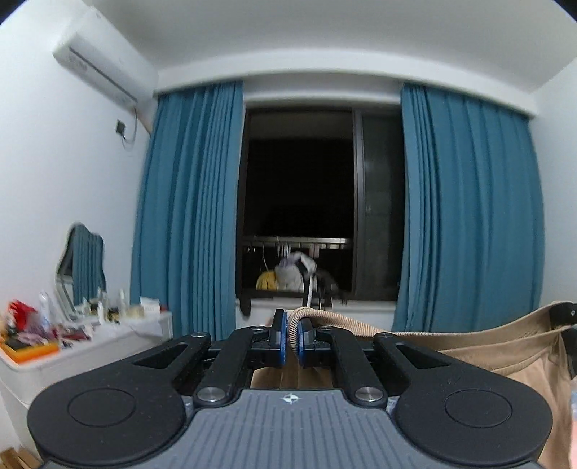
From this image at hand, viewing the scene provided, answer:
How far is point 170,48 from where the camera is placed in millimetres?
1395

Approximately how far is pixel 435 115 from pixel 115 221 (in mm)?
2276

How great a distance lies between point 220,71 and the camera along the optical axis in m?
1.563

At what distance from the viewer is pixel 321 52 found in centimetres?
148.4

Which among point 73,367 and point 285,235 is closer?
point 73,367

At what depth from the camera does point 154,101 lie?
169.8 cm

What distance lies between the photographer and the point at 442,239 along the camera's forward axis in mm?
1473

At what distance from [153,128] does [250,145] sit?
798 millimetres

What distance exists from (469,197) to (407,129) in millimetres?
596

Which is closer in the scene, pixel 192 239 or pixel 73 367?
pixel 73 367

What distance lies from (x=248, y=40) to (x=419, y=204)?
1.551 meters

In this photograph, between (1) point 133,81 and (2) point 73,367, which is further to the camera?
(1) point 133,81

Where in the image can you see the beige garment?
[469,346]

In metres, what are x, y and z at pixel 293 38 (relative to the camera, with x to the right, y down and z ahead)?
(0.027, -1.394, 1.402)

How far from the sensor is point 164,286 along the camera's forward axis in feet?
5.648

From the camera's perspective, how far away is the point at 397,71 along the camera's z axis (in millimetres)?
1424

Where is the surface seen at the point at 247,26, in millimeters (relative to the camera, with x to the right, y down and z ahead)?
(-269, -1425, 1286)

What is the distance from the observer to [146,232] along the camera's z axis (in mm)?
1741
